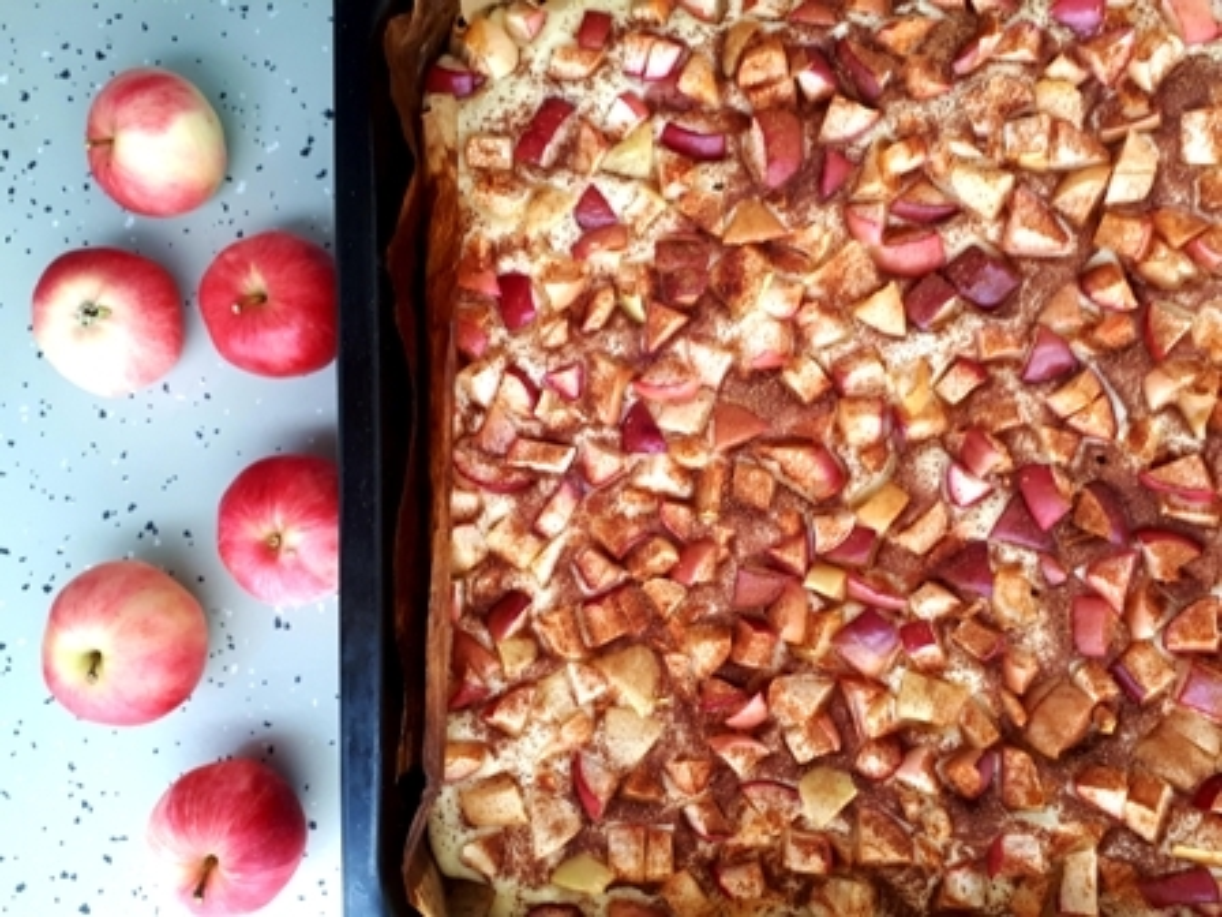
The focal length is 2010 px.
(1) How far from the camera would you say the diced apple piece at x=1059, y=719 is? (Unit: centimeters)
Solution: 76.0 cm
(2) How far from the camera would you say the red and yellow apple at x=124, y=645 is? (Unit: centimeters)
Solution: 78.7 cm
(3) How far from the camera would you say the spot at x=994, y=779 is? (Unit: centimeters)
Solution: 76.5 cm
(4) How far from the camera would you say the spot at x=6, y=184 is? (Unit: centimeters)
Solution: 84.0 cm
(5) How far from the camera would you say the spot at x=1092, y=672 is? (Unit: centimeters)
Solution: 76.6 cm
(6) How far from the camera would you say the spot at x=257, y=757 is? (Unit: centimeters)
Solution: 82.5 cm
